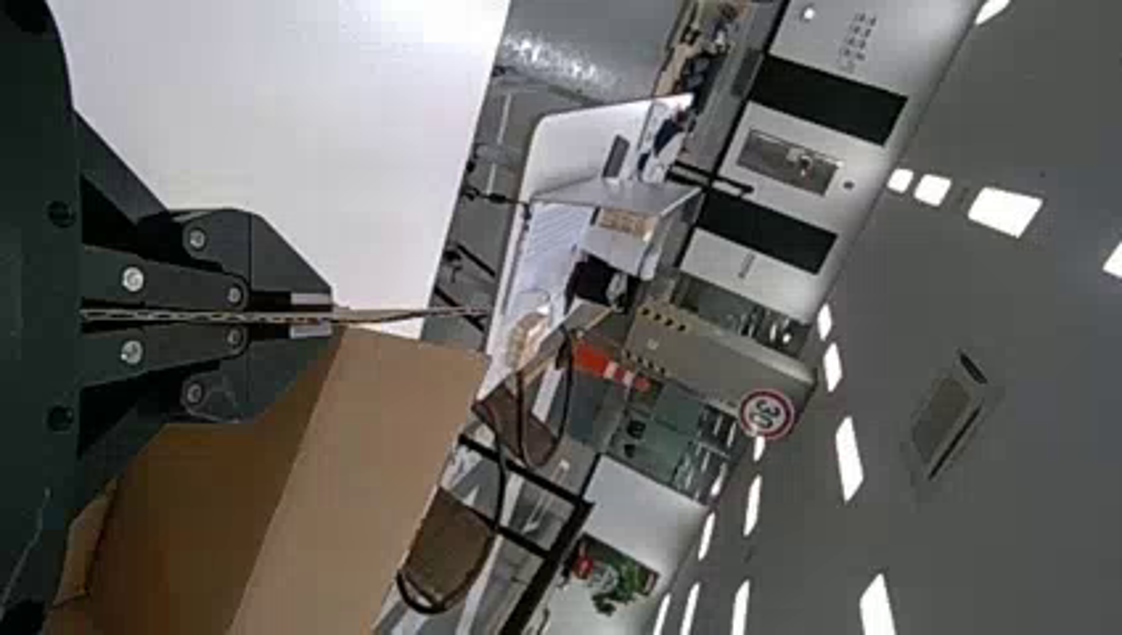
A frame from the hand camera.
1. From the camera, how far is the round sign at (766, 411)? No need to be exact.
Approx. 483 cm
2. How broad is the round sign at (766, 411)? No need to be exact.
Approx. 45 cm
